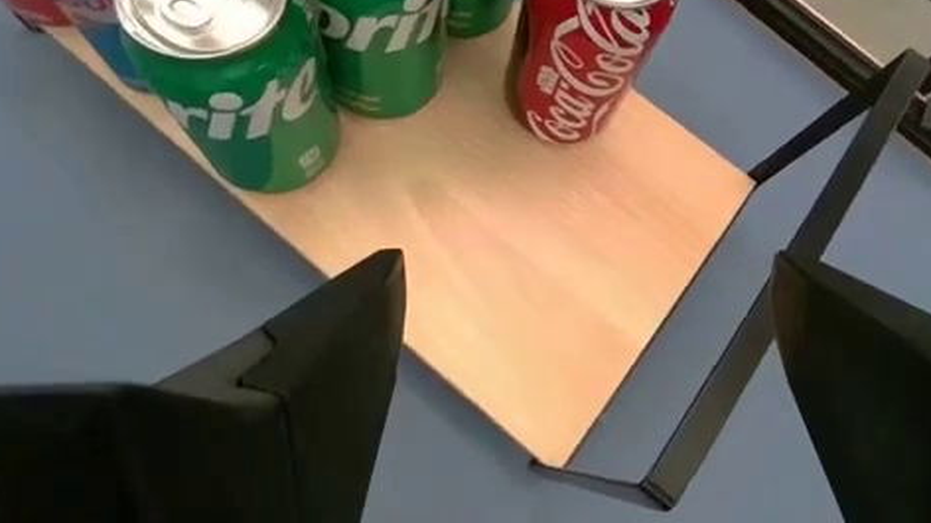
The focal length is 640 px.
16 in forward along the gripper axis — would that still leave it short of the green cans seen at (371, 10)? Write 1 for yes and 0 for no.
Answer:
0
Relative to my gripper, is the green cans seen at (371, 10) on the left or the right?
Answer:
left
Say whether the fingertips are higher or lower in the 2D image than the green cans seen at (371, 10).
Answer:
lower
